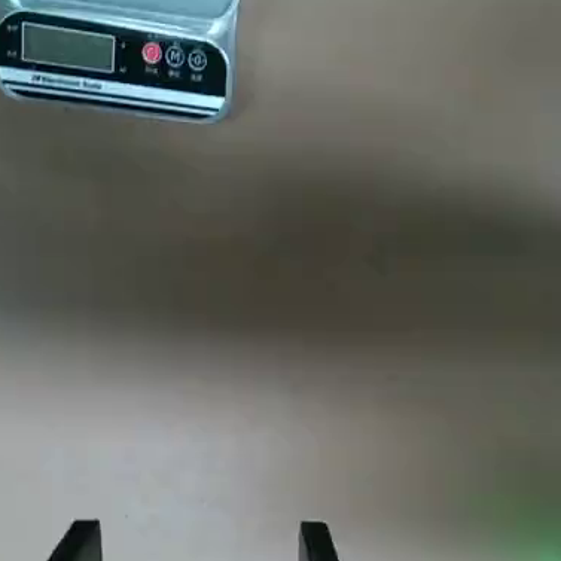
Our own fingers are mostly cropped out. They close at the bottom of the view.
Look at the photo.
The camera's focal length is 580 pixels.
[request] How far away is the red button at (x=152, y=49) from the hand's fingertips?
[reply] 12.7 inches
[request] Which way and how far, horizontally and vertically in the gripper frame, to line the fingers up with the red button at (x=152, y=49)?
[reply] 1.8 inches left and 8.6 inches up
